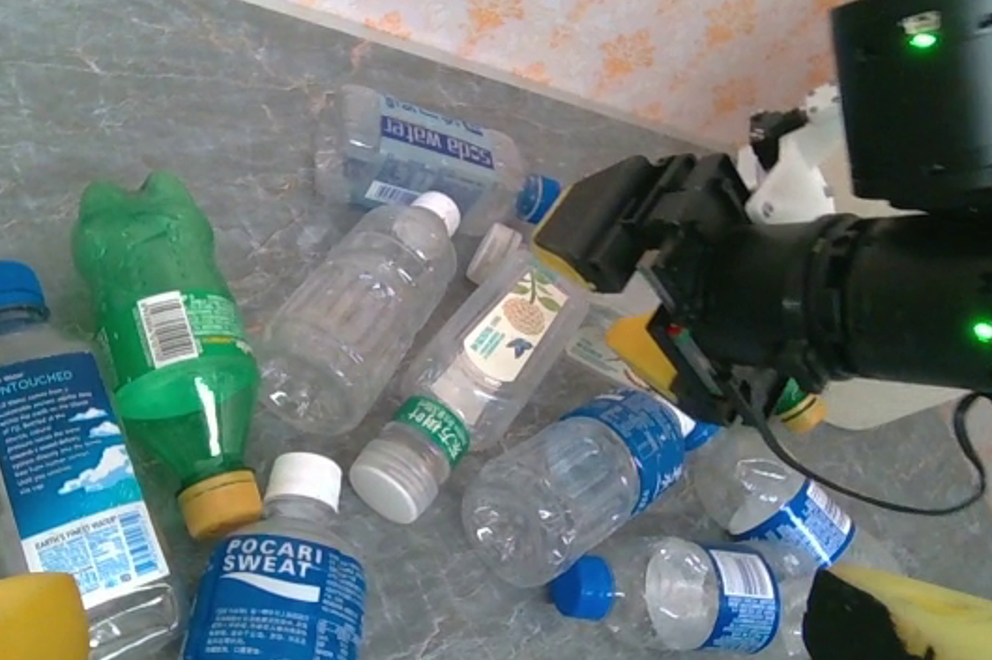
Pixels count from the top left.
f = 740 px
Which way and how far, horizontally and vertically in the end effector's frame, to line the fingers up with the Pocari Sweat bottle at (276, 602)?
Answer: Left by 5.7 centimetres, then down by 12.4 centimetres
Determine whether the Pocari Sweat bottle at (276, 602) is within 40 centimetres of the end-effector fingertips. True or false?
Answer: True
